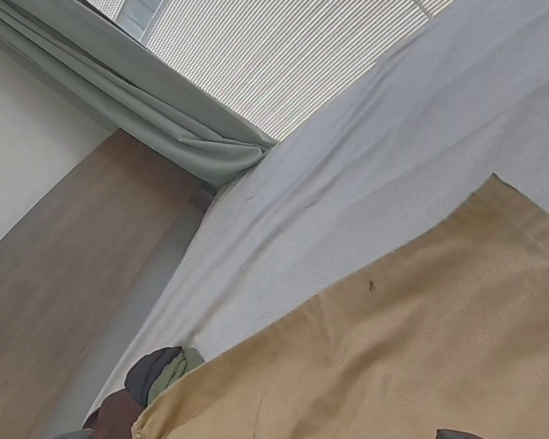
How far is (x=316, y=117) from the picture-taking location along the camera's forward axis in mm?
1048

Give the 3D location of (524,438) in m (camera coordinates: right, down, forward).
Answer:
(0.123, 0.103, 0.136)

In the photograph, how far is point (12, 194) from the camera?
1.00m

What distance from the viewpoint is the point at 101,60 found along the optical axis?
1138 mm

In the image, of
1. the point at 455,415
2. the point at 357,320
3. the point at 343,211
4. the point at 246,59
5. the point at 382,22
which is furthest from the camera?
the point at 246,59

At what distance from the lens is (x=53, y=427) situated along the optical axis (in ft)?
2.42

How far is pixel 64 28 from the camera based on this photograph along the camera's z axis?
108.1 cm

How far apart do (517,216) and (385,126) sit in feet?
1.24

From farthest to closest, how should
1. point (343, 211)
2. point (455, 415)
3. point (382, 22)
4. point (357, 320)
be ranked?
point (382, 22) → point (343, 211) → point (357, 320) → point (455, 415)

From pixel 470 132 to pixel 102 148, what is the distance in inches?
48.65

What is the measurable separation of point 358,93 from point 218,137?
571 mm

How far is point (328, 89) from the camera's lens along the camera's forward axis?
3.890 feet

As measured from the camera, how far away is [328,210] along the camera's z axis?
0.53 metres

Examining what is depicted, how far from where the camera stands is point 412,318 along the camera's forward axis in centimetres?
25.2

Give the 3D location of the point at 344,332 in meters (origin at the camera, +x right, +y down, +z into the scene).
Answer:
(0.057, 0.091, 0.284)

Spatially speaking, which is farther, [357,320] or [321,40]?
[321,40]

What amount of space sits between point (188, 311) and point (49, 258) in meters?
0.56

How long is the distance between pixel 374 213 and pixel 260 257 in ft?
0.79

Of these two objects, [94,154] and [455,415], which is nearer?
[455,415]

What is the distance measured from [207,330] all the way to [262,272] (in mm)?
136

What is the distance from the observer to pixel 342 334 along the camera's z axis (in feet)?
0.93

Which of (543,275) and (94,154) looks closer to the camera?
(543,275)

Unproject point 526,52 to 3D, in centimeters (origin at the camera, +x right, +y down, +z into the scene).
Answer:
(30.7, -20.9, 37.3)
